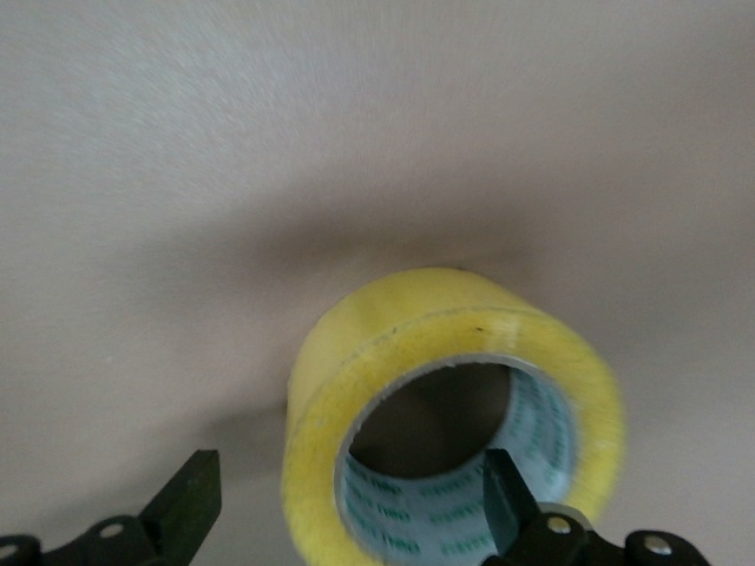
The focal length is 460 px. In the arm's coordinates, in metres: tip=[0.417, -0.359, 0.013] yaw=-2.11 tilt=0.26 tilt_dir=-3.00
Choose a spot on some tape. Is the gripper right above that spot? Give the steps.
Tape: at (448, 330)
Going straight down, the gripper lands at: (352, 460)
Offset right in the picture ~ 0.026 m
Offset up in the picture ~ 0.059 m
Picture right, in the arm's axes = (cos(yaw), sin(yaw)) = (cos(-2.11), sin(-2.11)) = (-0.513, -0.858)
Picture up, in the arm's axes = (-sin(yaw), cos(yaw)) = (0.858, -0.513)
Move = offset right * picture right + offset up * picture up = 0.026 * (-0.513, -0.858) + 0.059 * (0.858, -0.513) = (0.037, -0.053) m
Target = tip + move = (0.417, -0.359) + (0.037, -0.053) = (0.454, -0.412) m
Distance to move = sqrt(0.037**2 + (-0.053)**2) = 0.065 m
Lined up (within 0.02 m)? 0.065 >= 0.02, so no
